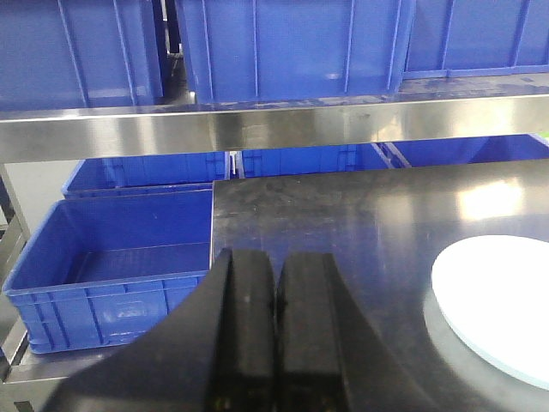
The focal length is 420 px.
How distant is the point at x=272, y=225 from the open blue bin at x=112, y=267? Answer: 28.3 in
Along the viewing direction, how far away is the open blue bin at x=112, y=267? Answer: 42.8 in
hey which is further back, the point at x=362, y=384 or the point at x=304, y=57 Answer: the point at x=304, y=57
